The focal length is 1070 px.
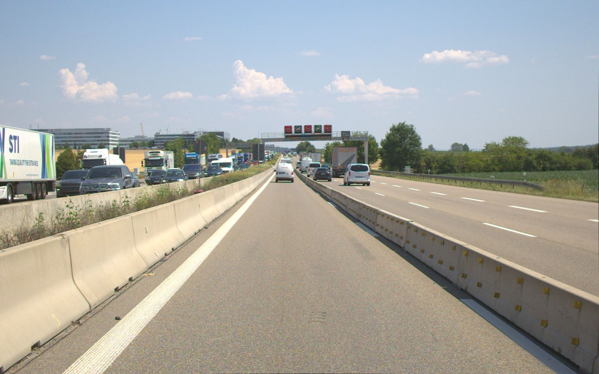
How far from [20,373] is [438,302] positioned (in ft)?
18.9

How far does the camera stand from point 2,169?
52746mm

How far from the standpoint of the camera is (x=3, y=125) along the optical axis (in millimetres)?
53771

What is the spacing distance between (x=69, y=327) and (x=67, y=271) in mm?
981

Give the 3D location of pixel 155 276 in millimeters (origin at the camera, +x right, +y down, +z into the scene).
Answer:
(-1968, 1286, 14835)

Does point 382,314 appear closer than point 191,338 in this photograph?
No

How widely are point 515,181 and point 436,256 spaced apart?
195 ft

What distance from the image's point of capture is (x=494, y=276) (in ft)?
39.6

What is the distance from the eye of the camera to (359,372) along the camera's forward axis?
8.04 meters

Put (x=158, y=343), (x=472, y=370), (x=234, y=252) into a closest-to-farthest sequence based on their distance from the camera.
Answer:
1. (x=472, y=370)
2. (x=158, y=343)
3. (x=234, y=252)

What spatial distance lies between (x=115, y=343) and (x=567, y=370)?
12.5ft

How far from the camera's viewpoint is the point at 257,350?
8957 mm

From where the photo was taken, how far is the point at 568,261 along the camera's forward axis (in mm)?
17923

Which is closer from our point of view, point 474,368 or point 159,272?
point 474,368

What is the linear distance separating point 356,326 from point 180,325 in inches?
67.3

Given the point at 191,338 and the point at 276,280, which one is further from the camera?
the point at 276,280

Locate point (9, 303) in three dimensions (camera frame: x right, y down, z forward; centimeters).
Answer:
(-225, 93, 837)

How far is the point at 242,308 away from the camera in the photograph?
11.5 m

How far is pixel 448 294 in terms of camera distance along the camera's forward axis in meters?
13.0

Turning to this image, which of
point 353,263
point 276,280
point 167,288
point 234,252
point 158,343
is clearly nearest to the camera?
point 158,343

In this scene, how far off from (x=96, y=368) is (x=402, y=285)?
658 cm

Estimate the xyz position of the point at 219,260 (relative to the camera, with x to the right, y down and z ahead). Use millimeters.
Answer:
(-1270, 1250, 17473)

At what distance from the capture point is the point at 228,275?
1500cm
